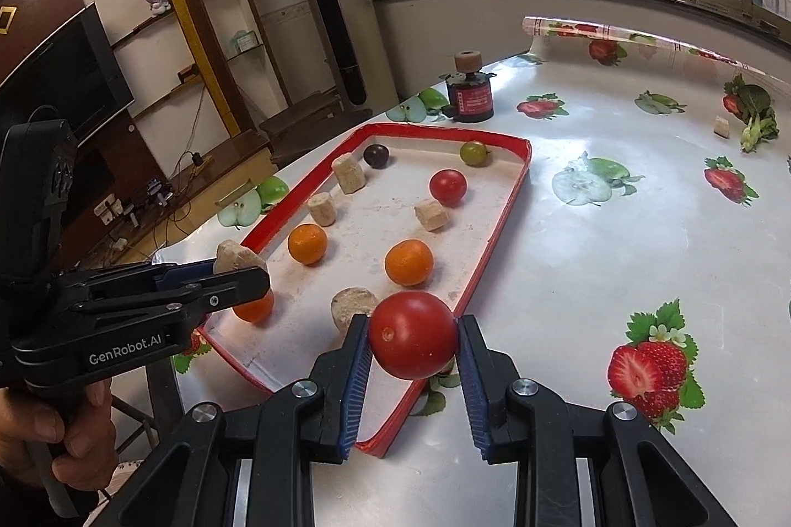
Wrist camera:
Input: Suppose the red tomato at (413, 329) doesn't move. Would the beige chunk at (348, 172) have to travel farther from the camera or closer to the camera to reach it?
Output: closer
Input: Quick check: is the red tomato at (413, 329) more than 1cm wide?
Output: yes
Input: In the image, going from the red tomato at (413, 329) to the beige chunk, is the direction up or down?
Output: up
